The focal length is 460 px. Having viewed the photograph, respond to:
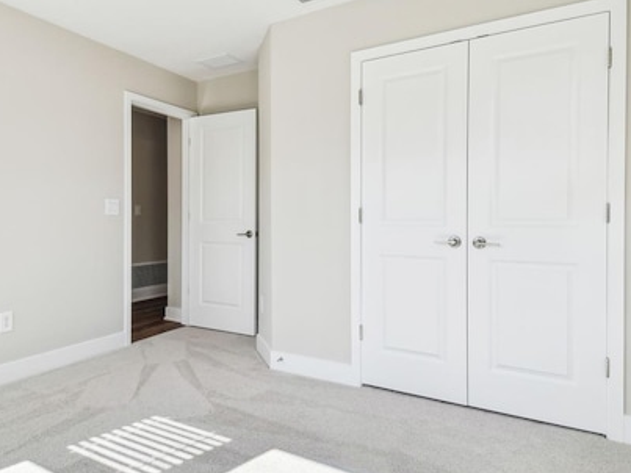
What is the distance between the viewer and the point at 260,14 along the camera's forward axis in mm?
3091

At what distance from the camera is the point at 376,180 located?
288 cm

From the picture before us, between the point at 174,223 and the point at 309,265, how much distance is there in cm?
207

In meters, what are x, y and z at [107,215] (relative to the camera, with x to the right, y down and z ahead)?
(-1.68, -0.17, 3.53)

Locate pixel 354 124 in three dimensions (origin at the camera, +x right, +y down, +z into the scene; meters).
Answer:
(0.23, -0.70, 2.93)

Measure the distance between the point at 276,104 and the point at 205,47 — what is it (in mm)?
940

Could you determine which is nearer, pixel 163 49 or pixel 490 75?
pixel 490 75

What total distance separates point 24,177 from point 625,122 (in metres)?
3.45

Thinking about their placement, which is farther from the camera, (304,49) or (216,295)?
(216,295)

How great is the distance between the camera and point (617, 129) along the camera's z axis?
2345 mm

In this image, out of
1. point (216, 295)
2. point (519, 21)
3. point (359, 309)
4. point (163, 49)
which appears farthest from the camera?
point (216, 295)

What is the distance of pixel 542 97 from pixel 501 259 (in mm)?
848

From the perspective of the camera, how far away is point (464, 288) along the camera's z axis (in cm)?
267

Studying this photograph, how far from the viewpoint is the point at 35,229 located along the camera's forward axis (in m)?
2.97

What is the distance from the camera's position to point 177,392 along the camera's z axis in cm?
275

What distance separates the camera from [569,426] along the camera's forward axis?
96.9 inches

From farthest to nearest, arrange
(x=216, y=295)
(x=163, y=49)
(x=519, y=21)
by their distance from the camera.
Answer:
(x=216, y=295), (x=163, y=49), (x=519, y=21)

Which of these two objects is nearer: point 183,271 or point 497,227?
point 497,227

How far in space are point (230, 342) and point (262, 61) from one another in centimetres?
232

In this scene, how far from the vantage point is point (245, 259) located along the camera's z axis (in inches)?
162

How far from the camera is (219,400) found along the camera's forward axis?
2656mm

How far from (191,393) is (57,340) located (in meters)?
1.20

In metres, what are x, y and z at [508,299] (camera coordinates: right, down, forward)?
(1.01, 0.34, 2.58)
